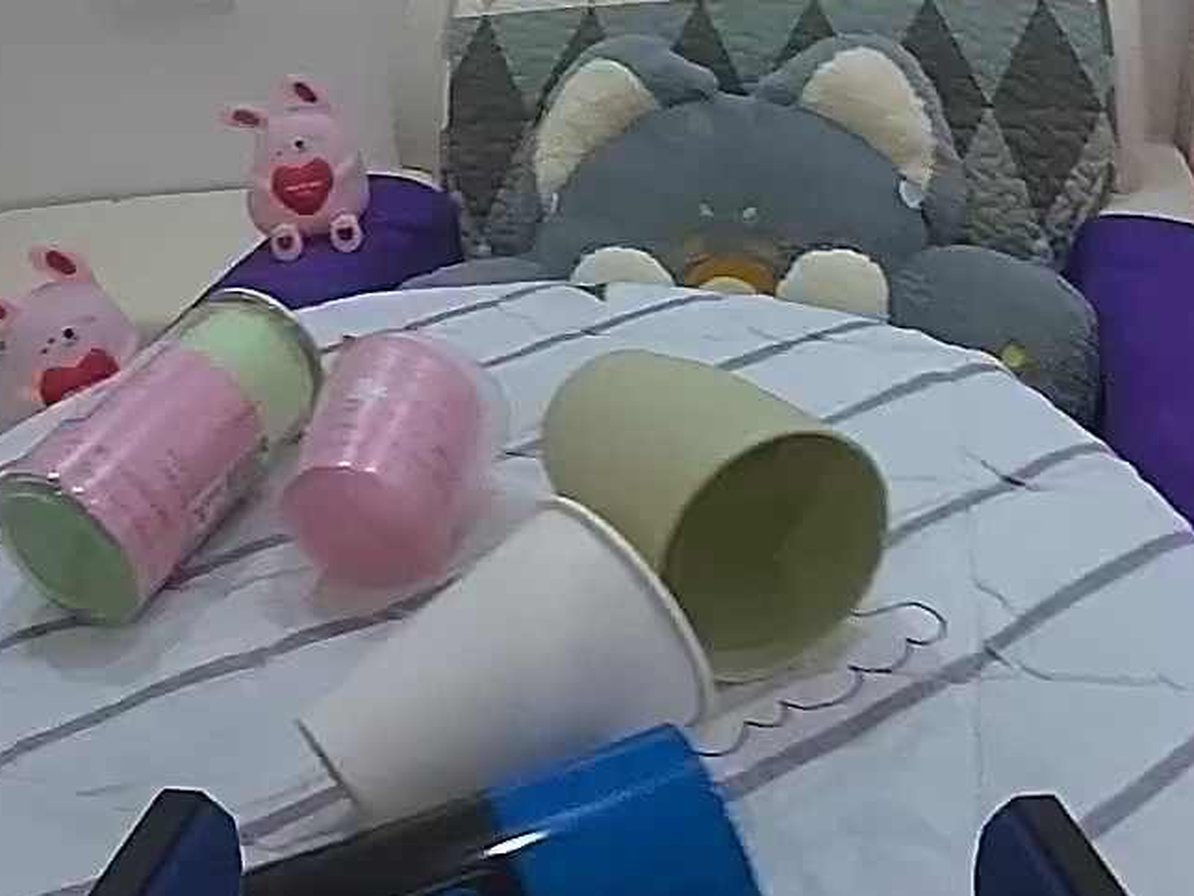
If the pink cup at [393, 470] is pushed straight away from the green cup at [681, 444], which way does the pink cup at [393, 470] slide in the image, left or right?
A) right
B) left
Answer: B) left
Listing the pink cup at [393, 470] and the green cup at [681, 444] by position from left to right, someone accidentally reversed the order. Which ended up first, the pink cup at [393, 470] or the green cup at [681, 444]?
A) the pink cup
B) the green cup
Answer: B) the green cup
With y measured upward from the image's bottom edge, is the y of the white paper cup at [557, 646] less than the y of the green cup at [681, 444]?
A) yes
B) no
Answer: A) yes
